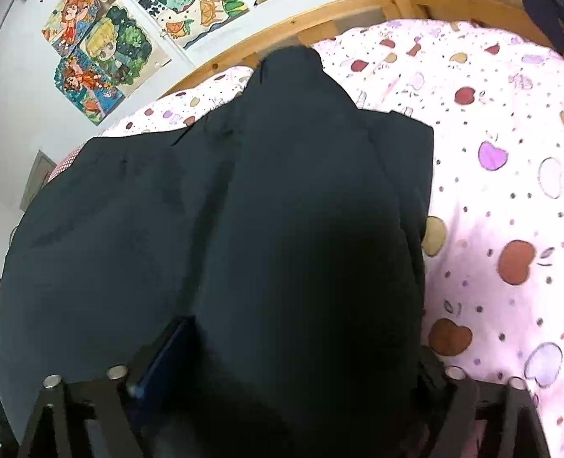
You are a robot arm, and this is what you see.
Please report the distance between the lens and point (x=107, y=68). 65.7 cm
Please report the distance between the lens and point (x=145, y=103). 80.4 cm
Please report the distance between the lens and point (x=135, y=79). 71.8 cm
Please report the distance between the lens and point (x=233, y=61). 66.1 cm
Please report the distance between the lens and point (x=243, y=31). 62.5 cm
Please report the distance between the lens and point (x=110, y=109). 79.9 cm
